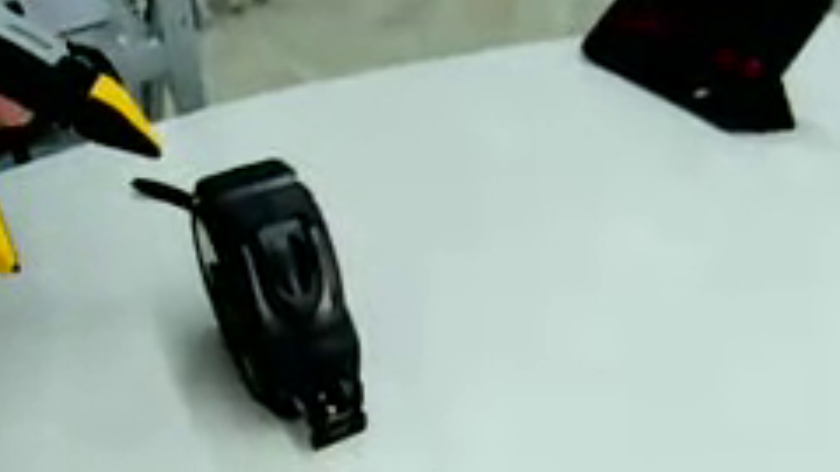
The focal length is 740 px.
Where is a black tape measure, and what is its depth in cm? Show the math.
Location: (260, 229)
Opposite edges: (215, 177), (358, 433)
Span in pixels = sqrt((358 - 215)**2 + (433 - 177)**2) = 293 px
Physical span ~ 11.7 cm
Depth = focal length * physical span / span in pixels = 740 * 11.7 / 293 = 29.5 cm
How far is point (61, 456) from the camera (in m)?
0.278
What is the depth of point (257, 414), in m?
0.294
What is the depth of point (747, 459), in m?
0.243
